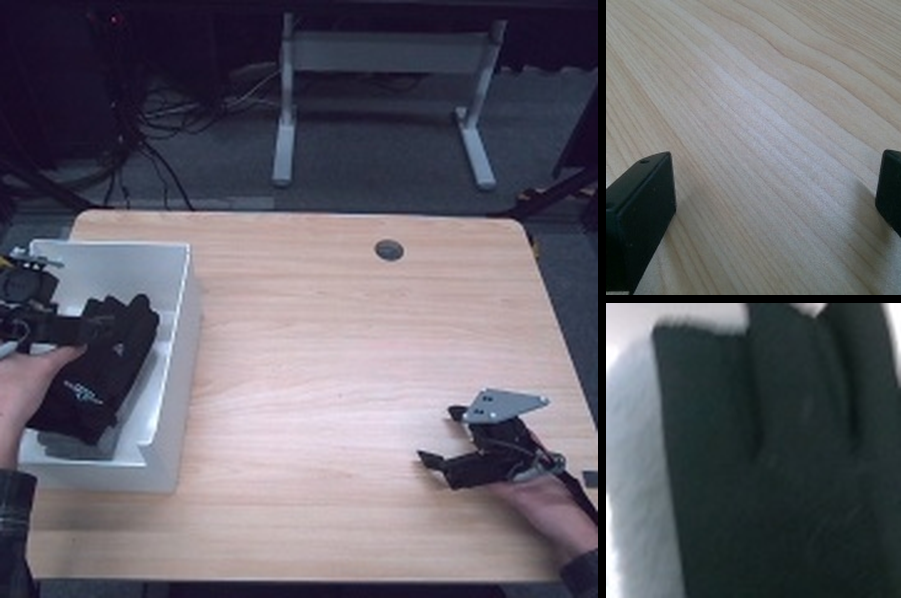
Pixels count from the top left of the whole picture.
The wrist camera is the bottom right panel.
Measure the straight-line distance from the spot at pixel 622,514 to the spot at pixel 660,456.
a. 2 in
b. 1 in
b.
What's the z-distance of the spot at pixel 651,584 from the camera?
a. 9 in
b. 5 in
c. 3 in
a.
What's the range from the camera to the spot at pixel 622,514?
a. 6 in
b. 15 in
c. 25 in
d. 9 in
d.
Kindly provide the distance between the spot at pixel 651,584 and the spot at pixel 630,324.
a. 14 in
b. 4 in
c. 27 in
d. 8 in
b.
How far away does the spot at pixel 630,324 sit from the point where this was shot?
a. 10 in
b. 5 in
a.
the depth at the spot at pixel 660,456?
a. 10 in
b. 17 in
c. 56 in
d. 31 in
a.
